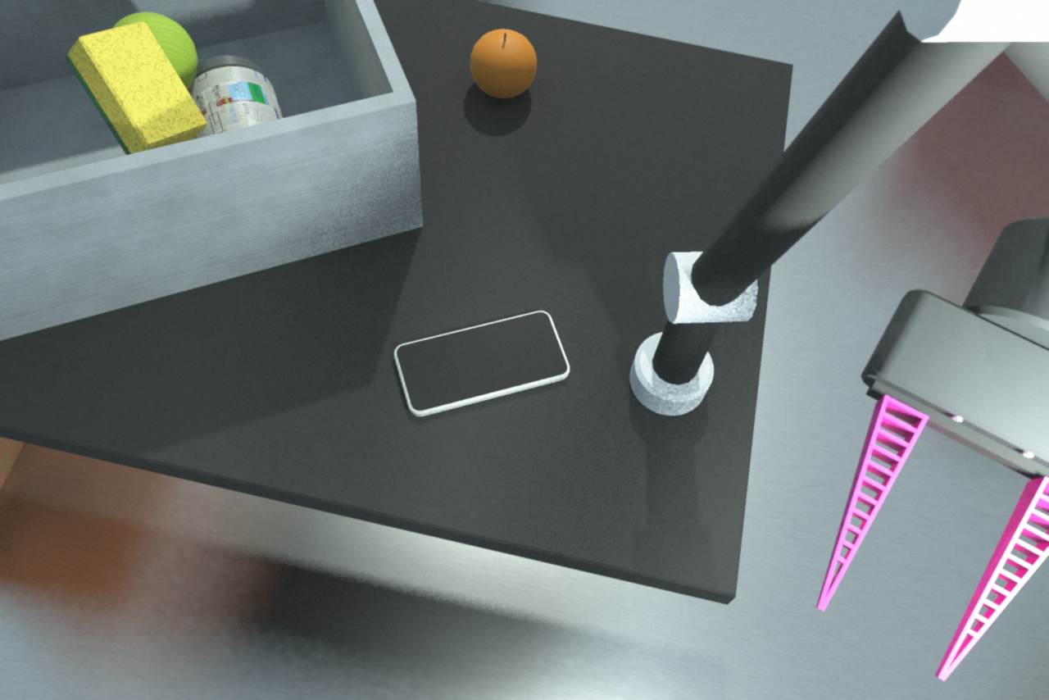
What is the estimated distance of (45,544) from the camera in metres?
1.47

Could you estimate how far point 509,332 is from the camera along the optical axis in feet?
2.77

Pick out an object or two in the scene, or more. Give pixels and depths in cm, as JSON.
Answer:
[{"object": "sponge", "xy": [135, 88], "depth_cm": 76.0}]

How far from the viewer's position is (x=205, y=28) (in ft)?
3.19

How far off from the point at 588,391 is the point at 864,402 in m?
1.01

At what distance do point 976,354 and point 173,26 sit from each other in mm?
702

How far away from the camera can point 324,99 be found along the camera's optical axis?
3.175 ft

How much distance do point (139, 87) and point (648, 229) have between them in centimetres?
46.6

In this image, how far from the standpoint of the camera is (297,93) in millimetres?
969

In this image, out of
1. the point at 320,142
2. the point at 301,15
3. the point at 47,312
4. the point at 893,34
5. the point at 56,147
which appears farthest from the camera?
the point at 301,15

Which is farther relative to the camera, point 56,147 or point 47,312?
point 56,147

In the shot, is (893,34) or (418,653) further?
(418,653)

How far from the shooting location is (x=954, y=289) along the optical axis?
180.4cm

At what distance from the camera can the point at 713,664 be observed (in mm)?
1448

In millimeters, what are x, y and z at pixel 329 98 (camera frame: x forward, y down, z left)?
(968, -256, 199)

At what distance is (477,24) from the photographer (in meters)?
1.04

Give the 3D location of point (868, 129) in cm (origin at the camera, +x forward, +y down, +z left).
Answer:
(41.1, -9.5, -14.9)

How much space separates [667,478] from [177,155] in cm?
46.6
